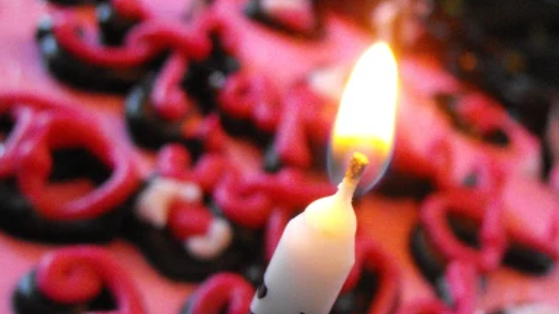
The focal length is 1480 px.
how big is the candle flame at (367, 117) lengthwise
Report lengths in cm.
1.8cm.
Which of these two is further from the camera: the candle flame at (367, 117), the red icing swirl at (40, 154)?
I'd go with the red icing swirl.
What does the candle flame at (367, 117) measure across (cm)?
I'd estimate 0.7cm.
